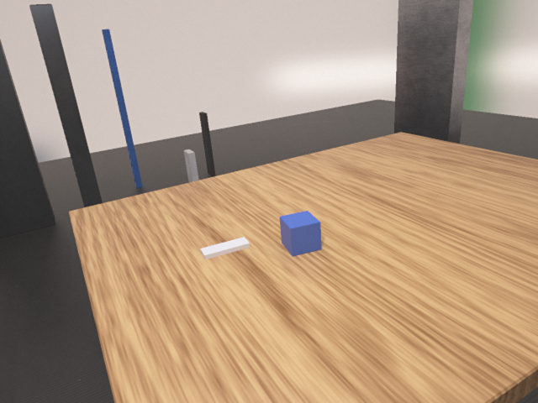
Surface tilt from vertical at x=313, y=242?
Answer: approx. 0°
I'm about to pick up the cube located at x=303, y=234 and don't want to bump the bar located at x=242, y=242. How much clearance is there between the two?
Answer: approx. 2 inches
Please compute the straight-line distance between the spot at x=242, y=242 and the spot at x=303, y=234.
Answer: approx. 4 inches
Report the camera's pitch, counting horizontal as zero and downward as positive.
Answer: approx. 22°
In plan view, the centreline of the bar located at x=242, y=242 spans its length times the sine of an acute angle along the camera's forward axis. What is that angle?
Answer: approx. 24°
